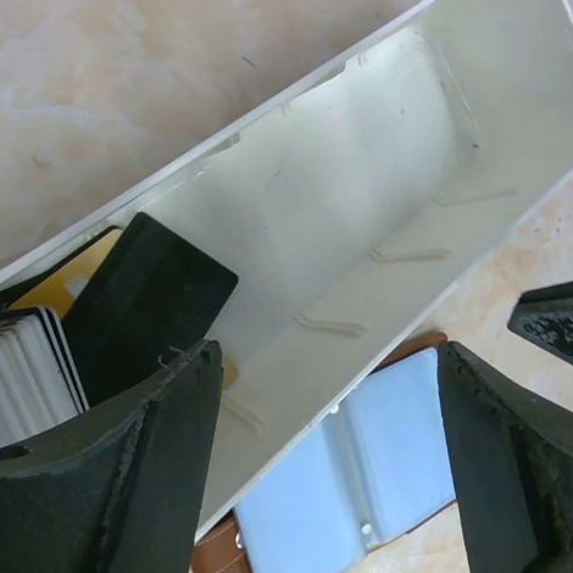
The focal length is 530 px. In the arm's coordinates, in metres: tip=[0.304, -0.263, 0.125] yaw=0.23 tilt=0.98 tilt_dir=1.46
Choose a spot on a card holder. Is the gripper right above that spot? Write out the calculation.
Card holder: pixel (376, 457)
Where the gripper would land: (222, 334)
Gap right in the picture ≈ 0.085 m
Gap up in the picture ≈ -0.069 m
Picture right, in the arm's axes = (cos(yaw), sin(yaw)) = (cos(0.23), sin(0.23)) = (0.974, 0.228)
Picture up, in the arm's axes = (-sin(yaw), cos(yaw)) = (-0.228, 0.974)
Move = gap right × picture right + gap up × picture up = 0.085 × (0.974, 0.228) + (-0.069) × (-0.228, 0.974) = (0.099, -0.048) m
New position = tip + move = (0.304, -0.263) + (0.099, -0.048) = (0.403, -0.311) m
Distance to move = √(0.099² + (-0.048)²) = 0.110 m
Lined up (within 0.02 m)? 0.110 ≥ 0.02, so no
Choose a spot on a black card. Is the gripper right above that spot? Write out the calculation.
Black card: pixel (149, 300)
Where the gripper would land: (222, 334)
Gap right in the picture ≈ -0.034 m
Gap up in the picture ≈ 0.015 m
Picture right, in the arm's axes = (cos(yaw), sin(yaw)) = (cos(0.23), sin(0.23)) = (0.974, 0.228)
Picture up, in the arm's axes = (-sin(yaw), cos(yaw)) = (-0.228, 0.974)
Move = gap right × picture right + gap up × picture up = -0.034 × (0.974, 0.228) + 0.015 × (-0.228, 0.974) = (-0.037, 0.007) m
New position = tip + move = (0.304, -0.263) + (-0.037, 0.007) = (0.267, -0.256) m
Distance to move = √((-0.037)² + 0.007²) = 0.038 m
Lined up (within 0.02 m)? 0.038 ≥ 0.02, so no
